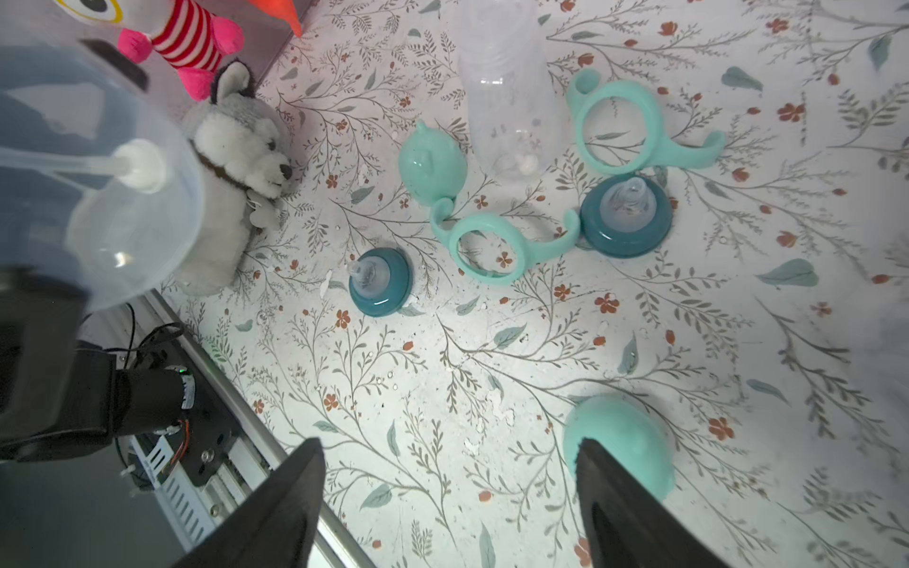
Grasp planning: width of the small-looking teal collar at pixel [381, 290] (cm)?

Approx. 6.2 cm.

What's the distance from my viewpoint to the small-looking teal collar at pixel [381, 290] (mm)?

Approx. 306 mm.

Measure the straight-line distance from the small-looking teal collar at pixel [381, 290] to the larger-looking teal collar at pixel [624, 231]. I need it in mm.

Approx. 215 mm.

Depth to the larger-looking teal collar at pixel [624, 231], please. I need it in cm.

Approx. 24.8 cm.

